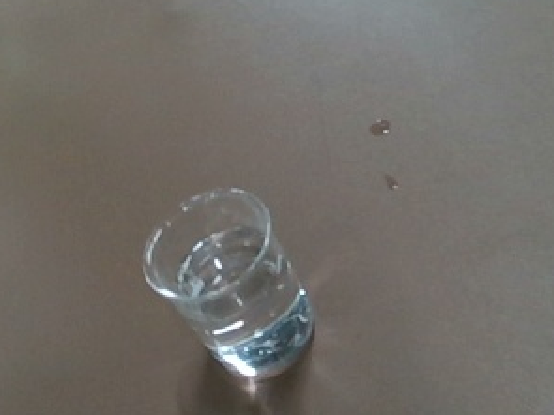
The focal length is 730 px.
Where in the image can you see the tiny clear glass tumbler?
(230, 284)

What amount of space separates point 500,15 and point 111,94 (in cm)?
23.0

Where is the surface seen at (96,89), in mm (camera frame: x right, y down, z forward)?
(-118, -77, 470)

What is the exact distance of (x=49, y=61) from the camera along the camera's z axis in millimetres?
522

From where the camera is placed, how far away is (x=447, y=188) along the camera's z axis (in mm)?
313

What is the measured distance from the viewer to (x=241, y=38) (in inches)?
17.73

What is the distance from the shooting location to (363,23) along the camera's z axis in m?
0.417

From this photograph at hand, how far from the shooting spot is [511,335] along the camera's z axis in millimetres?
258

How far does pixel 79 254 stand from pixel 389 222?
15.7 centimetres

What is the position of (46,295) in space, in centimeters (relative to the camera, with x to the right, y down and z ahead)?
(-11.5, 4.4, 35.0)

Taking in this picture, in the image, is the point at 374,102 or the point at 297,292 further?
the point at 374,102

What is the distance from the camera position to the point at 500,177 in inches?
12.14

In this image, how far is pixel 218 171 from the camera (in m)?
0.370

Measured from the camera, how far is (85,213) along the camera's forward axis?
38.5 cm

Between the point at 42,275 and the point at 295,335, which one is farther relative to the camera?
the point at 42,275

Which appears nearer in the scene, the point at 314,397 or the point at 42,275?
the point at 314,397

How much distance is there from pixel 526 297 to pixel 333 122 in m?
0.139

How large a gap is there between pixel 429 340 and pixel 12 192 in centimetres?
27.0
